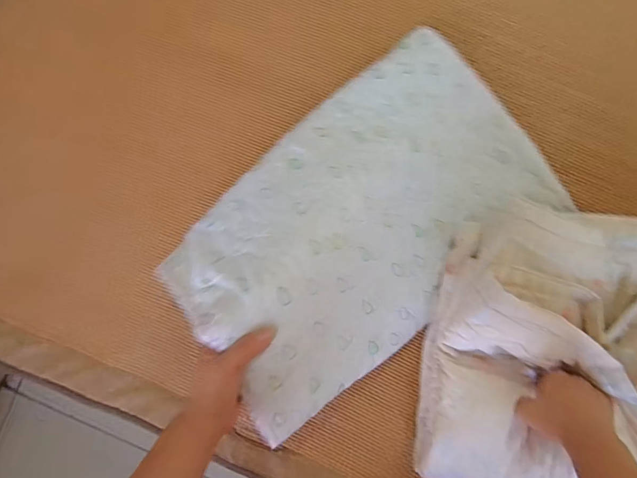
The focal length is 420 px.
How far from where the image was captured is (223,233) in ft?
1.60

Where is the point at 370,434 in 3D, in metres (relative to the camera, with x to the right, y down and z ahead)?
(0.072, 0.267, 0.574)

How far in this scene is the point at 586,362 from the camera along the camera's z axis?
17.56 inches

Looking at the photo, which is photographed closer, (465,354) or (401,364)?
(465,354)

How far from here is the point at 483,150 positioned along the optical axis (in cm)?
53.9

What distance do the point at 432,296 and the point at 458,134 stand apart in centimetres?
21.5

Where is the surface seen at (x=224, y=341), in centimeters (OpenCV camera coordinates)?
(-9.1, 10.1, 42.5)

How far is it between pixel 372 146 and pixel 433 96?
4.56 inches

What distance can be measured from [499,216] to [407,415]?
0.29 metres

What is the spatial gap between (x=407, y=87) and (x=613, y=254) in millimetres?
323

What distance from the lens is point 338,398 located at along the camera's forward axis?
0.58 m

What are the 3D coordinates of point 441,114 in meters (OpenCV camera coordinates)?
(0.162, -0.163, 0.544)

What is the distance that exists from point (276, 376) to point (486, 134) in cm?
39.7

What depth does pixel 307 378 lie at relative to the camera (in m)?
0.46

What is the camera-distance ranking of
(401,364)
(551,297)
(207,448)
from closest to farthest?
(207,448) → (551,297) → (401,364)

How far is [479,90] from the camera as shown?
55.3 cm

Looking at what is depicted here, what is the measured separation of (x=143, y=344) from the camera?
0.61 m

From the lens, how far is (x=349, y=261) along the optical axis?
1.607ft

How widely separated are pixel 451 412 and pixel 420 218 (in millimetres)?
233

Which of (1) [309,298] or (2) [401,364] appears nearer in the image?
(1) [309,298]

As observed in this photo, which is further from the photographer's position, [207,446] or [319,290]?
[319,290]

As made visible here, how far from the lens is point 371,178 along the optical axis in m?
0.51

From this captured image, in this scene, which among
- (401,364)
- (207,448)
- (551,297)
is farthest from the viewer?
(401,364)
